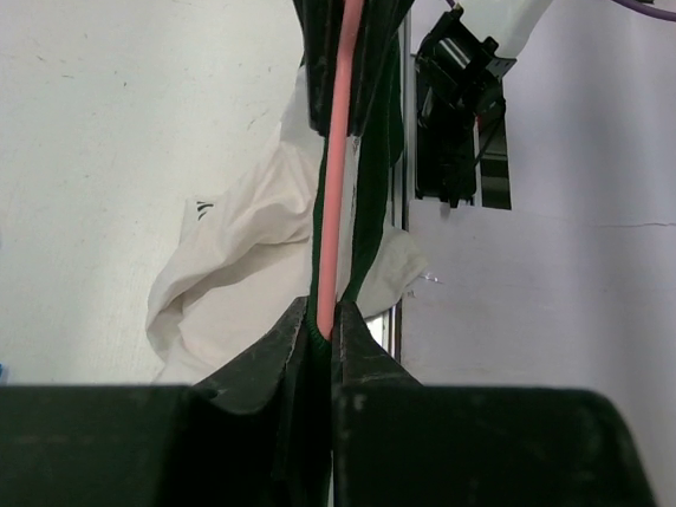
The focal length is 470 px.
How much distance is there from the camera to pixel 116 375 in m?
0.45

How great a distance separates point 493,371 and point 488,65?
0.30 meters

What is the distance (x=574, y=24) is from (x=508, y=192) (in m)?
0.30

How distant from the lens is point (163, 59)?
1.896 feet

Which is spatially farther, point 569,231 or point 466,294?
point 569,231

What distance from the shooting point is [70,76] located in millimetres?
560

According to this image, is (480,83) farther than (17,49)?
No

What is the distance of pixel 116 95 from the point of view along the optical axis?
21.86 inches

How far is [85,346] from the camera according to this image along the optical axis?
45.5cm

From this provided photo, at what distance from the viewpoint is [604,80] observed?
61.5 centimetres

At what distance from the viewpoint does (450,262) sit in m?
0.51

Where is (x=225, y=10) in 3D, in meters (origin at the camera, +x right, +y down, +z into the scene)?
(-0.149, -0.321, 0.612)

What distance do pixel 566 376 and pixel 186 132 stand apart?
50.0 cm

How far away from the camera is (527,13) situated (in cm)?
39.8

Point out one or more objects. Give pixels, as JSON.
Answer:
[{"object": "hanger", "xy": [331, 196]}]

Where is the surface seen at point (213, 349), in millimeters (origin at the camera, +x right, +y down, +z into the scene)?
(-121, 93, 451)

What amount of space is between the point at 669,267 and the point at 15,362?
0.71 meters

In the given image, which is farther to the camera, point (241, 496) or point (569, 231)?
point (569, 231)
